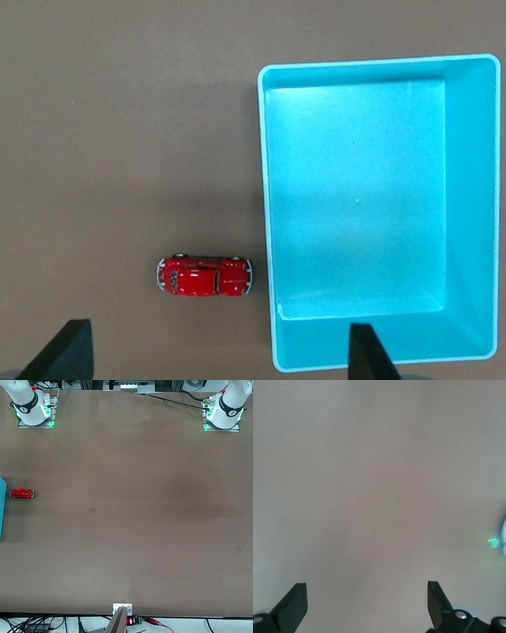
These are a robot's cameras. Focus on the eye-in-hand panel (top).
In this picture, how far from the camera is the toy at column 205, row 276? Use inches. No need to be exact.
The toy at column 205, row 276 sits about 20in away.

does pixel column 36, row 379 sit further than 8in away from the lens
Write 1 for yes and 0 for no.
0

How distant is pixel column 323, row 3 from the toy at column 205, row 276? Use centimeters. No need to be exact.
~35cm

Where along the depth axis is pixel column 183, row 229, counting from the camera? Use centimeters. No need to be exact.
Maybe 55cm.

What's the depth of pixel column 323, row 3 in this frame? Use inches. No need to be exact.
About 20in.

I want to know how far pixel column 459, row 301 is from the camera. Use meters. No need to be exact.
It's about 0.53m away.

